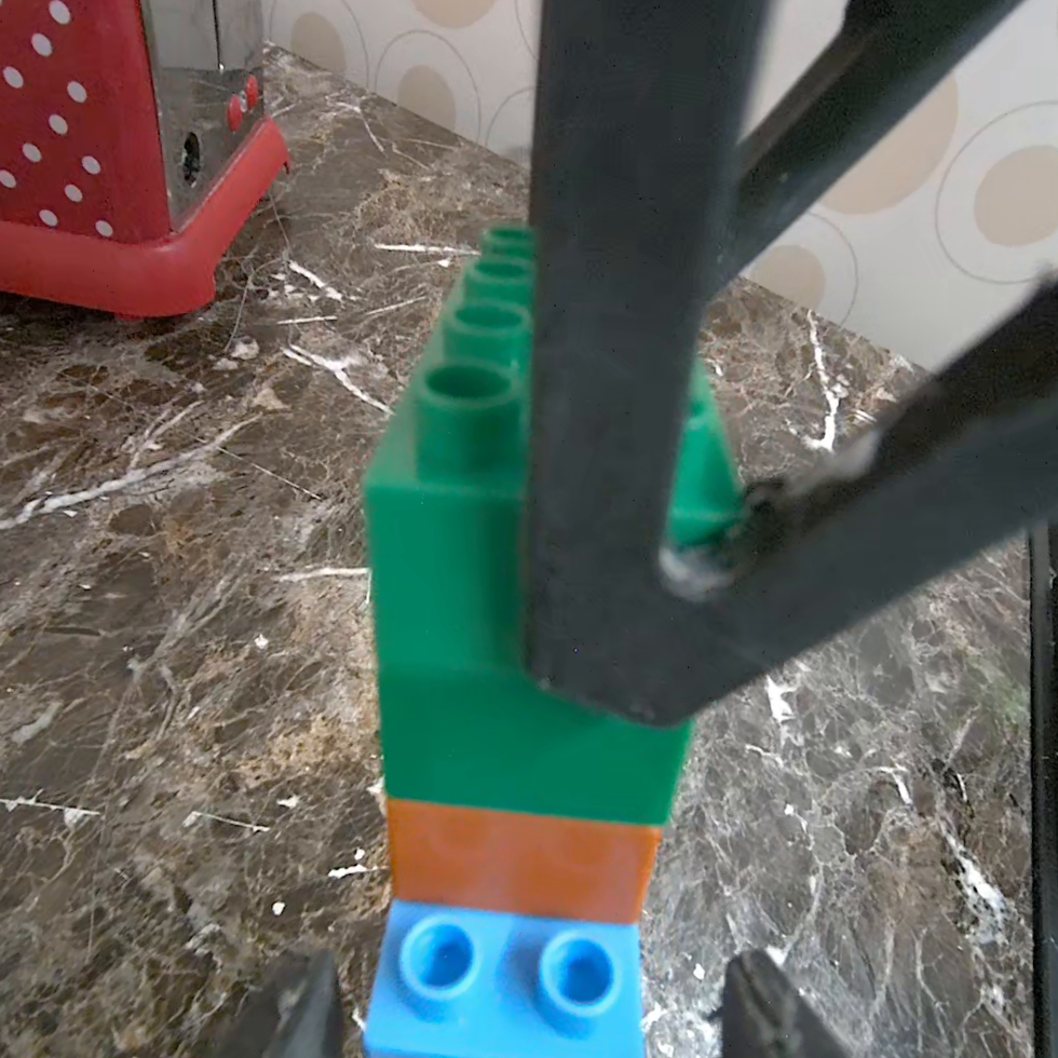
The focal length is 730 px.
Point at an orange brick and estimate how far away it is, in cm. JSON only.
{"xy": [472, 857], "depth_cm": 8.5}
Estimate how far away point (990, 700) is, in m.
0.33
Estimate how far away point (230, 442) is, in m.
0.31
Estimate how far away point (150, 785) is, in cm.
21.9
